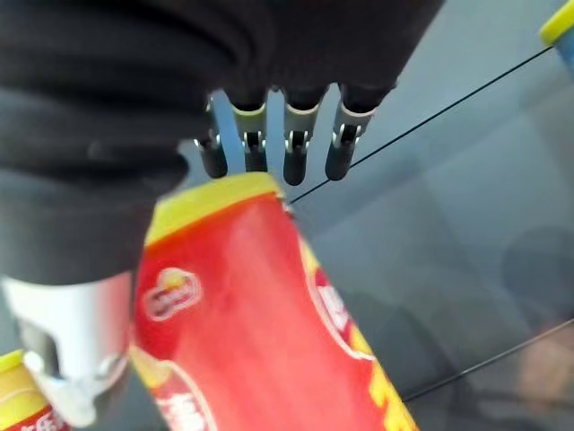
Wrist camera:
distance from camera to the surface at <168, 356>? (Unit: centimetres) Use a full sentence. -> The distance from the camera to the surface at <168, 356> is 8.7 centimetres.
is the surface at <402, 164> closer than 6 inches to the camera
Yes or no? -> No.
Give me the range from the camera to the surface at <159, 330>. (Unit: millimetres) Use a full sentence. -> The distance between the lens and the surface at <159, 330> is 87 millimetres.
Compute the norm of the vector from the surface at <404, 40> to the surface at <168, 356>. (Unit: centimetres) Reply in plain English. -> Straight-line distance, the surface at <404, 40> to the surface at <168, 356>: 10.4 centimetres.
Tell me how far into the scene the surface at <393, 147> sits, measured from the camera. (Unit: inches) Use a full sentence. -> The surface at <393, 147> is at a depth of 11.4 inches.
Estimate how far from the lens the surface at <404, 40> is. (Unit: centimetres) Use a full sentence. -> From where the picture was taken, the surface at <404, 40> is about 6.3 centimetres away.
